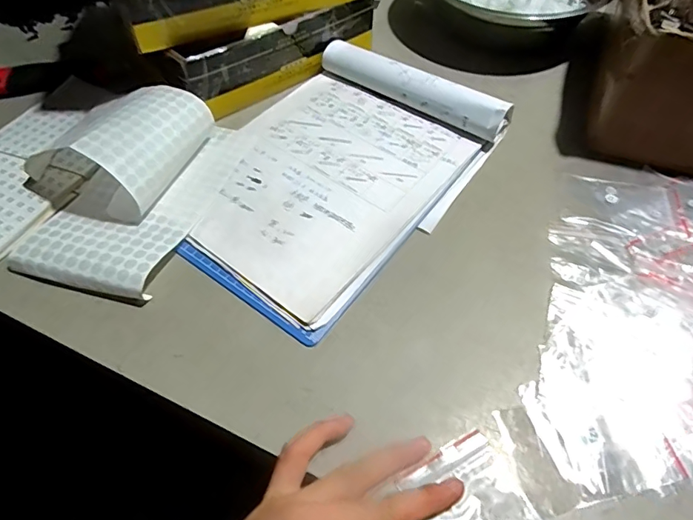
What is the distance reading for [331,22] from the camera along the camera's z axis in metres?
0.52

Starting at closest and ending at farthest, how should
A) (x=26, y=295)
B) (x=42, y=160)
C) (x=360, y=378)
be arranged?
1. (x=360, y=378)
2. (x=26, y=295)
3. (x=42, y=160)

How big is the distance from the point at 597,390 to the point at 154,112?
42.8 cm

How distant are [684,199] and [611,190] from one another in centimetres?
6.6

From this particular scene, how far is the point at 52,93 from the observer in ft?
1.69

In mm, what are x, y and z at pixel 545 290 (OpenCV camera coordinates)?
(165, 25, 385)

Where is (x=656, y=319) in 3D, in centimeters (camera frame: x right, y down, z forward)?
(24.1, 4.7, 36.1)

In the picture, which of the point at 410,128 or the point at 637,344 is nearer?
the point at 637,344

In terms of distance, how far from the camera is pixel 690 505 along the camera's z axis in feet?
0.96

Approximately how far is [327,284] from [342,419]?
0.363 ft

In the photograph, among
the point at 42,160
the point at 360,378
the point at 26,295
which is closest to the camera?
the point at 360,378

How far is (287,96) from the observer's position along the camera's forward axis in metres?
0.53

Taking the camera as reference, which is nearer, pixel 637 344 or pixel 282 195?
pixel 637 344

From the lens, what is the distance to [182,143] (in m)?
0.43

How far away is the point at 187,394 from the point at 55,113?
35.7cm

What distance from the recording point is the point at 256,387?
333 mm

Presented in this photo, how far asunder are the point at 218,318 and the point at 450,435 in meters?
0.19

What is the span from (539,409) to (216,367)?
0.23 meters

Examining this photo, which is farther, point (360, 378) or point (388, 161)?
point (388, 161)

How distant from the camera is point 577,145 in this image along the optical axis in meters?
0.49

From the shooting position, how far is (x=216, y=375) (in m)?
0.34

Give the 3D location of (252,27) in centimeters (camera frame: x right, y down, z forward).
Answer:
(-9.5, -23.5, 47.4)

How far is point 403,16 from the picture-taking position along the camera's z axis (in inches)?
24.50
